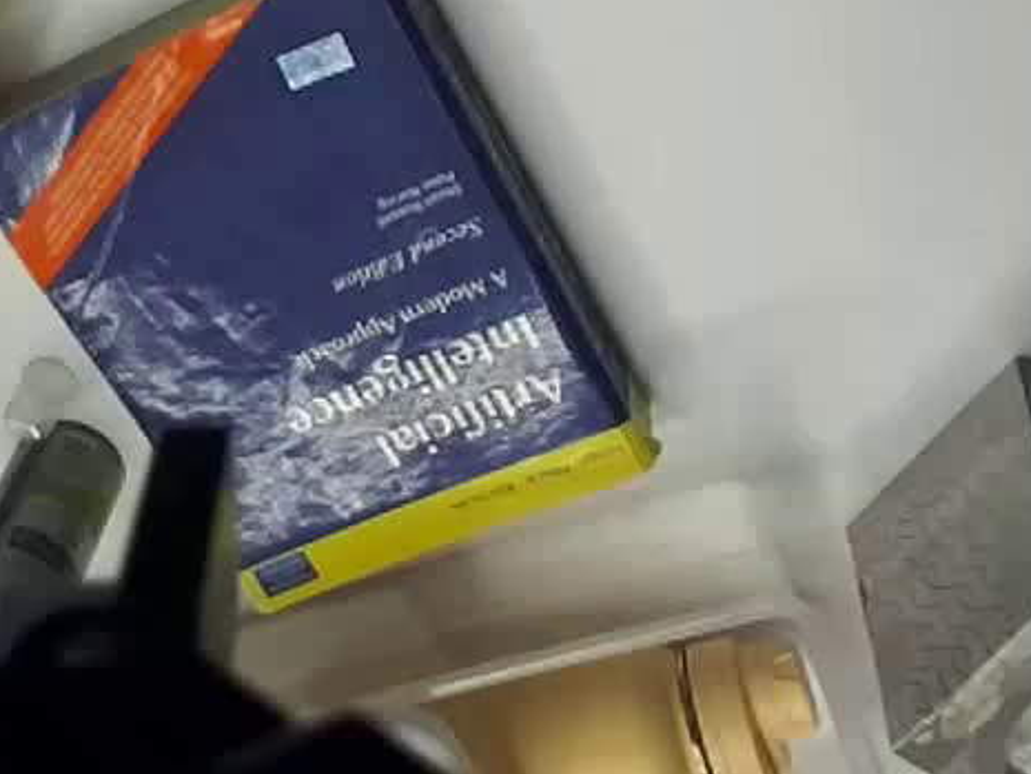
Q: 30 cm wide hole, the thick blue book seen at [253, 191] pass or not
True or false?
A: true
